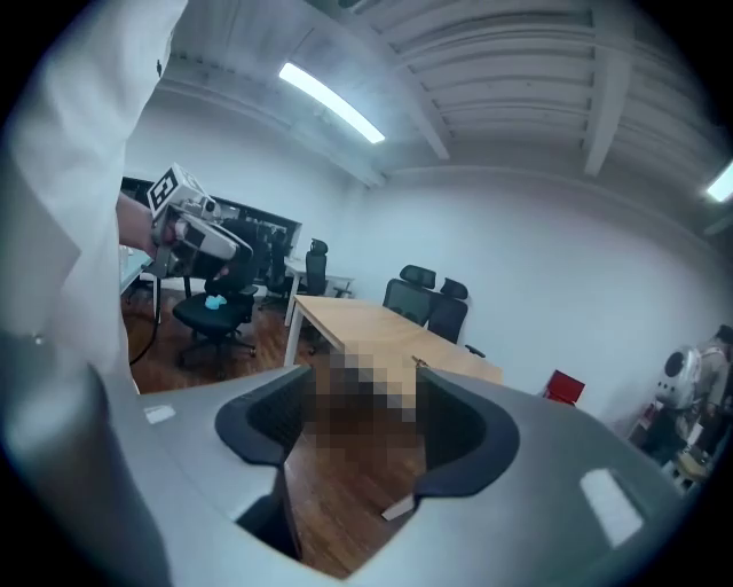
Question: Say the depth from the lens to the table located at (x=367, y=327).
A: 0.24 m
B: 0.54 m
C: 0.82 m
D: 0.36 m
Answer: C

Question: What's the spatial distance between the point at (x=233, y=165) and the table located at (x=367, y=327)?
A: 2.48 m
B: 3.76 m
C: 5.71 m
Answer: A

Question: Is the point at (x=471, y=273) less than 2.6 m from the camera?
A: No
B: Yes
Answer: B

